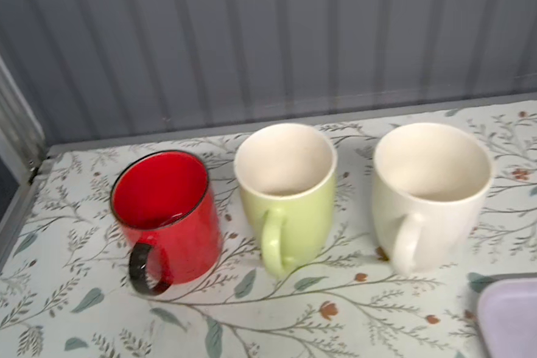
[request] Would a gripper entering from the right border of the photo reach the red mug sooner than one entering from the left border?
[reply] no
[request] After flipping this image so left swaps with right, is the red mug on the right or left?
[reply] right
